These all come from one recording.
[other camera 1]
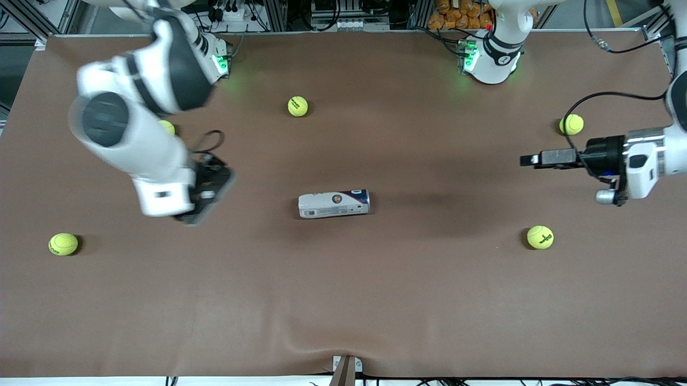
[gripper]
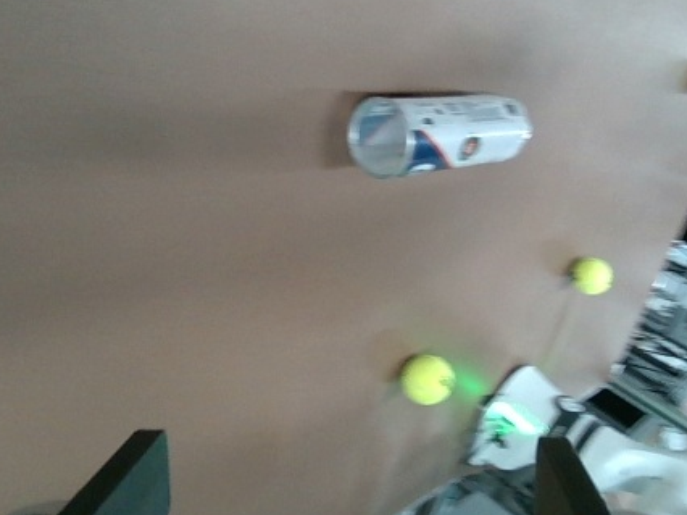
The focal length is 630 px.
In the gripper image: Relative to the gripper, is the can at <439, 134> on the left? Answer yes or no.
no
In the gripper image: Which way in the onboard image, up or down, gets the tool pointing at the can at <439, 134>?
up
